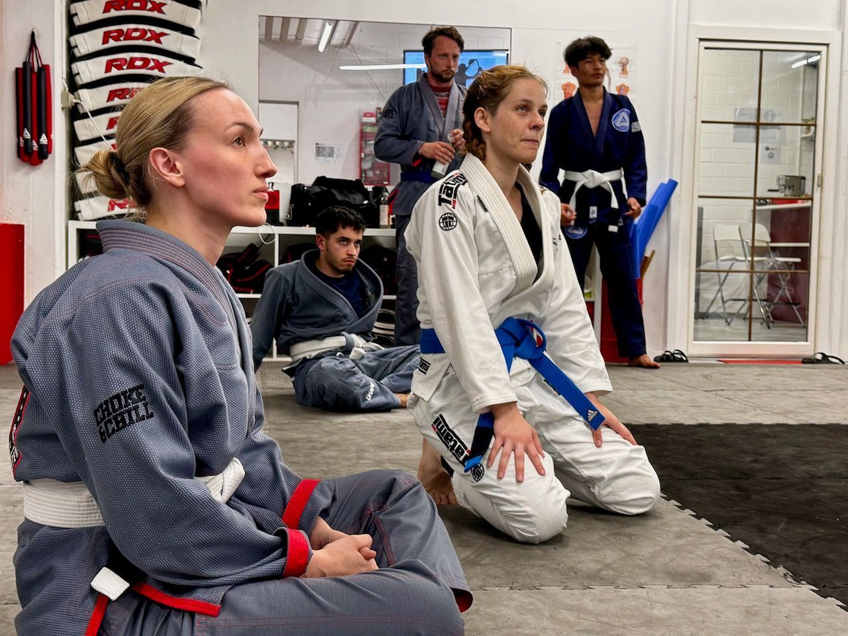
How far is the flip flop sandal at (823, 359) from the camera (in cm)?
627.3
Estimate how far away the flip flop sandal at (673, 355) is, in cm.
612.1
